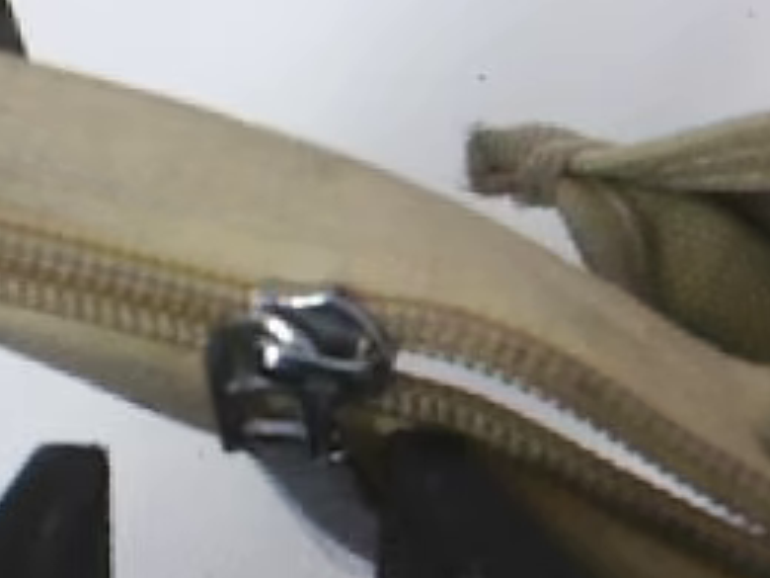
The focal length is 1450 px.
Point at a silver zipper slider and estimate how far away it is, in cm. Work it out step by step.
Pixel: (291, 363)
Edges: (209, 361), (389, 381)
Size in pixels = √((389 − 209)² + (381 − 361)²) = 181 px
Real size ≈ 1.4 cm
Depth = focal length × real size / size in pixels = 1450 × 1.4 / 181 = 11.2 cm
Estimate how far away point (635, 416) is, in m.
0.114
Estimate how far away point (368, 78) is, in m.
0.391
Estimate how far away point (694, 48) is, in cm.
34.5
